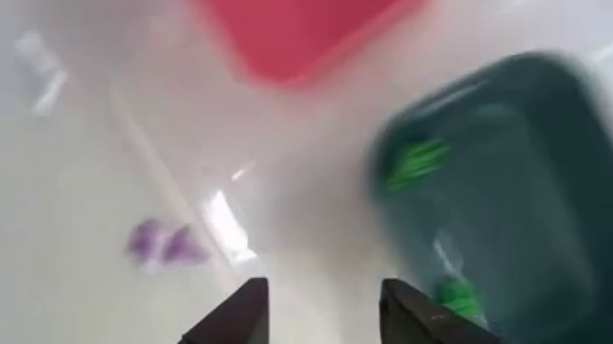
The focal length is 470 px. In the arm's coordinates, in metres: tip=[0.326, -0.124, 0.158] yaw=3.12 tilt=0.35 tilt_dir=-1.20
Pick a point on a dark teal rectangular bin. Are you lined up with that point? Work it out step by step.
Dark teal rectangular bin: pixel (540, 216)
Where the gripper would land: (348, 248)
Error right in the picture ≈ 0.103 m
Error up in the picture ≈ 0.019 m
Picture right, in the arm's axes = (cos(yaw), sin(yaw)) = (cos(3.12), sin(3.12)) = (-1.000, 0.022)
Picture up, in the arm's axes = (-sin(yaw), cos(yaw)) = (-0.022, -1.000)
Move = error right × picture right + error up × picture up = 0.103 × (-1.000, 0.022) + 0.019 × (-0.022, -1.000) = (-0.103, -0.017) m
Target = tip + move = (0.326, -0.124) + (-0.103, -0.017) = (0.223, -0.141) m
Length of the move = √((-0.103)² + (-0.017)²) = 0.104 m
Lined up (within 0.02 m)? 0.104 ≥ 0.02, so no
